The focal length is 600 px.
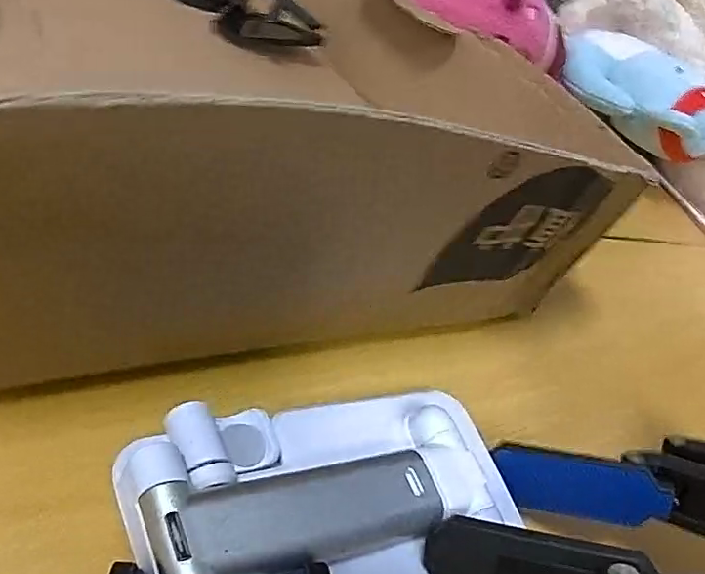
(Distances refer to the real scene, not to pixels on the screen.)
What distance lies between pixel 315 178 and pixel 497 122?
18.4cm

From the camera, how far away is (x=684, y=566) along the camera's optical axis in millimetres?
213

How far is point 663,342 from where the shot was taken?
0.32 meters

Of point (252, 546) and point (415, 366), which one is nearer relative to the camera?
point (252, 546)

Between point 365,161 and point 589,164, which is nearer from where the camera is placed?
point 365,161

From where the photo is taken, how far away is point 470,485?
0.15 metres

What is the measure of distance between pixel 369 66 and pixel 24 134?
285 mm

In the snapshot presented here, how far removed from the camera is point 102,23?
0.30 meters

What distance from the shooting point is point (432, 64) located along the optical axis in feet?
0.99

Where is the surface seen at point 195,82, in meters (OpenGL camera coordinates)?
(-0.072, 0.104, -0.285)

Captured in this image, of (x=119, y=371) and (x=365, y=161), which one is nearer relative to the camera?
(x=365, y=161)

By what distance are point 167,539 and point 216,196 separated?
72mm

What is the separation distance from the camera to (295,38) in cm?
34.5

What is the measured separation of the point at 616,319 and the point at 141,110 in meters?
0.28

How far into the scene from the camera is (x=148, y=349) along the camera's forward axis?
14.8 centimetres

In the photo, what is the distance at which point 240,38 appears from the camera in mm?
341

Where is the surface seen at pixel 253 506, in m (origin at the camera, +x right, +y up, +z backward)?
(-0.021, -0.047, -0.125)
